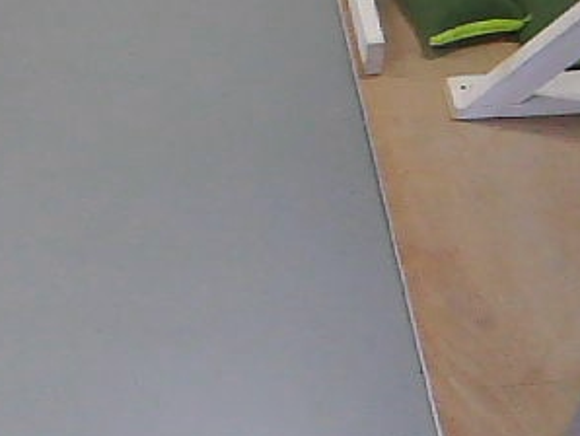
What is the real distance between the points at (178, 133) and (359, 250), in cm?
39.9
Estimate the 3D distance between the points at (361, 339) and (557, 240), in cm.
38.3
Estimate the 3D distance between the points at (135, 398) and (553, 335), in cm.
63.2
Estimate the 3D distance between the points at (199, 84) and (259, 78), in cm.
11.5
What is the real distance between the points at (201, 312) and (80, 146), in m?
0.403
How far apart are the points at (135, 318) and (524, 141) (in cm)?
74.6
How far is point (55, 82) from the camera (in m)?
1.784
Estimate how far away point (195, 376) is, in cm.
141.0
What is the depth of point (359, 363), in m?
1.419
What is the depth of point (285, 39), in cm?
187.3
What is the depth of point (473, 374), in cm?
139.6
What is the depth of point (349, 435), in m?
1.355
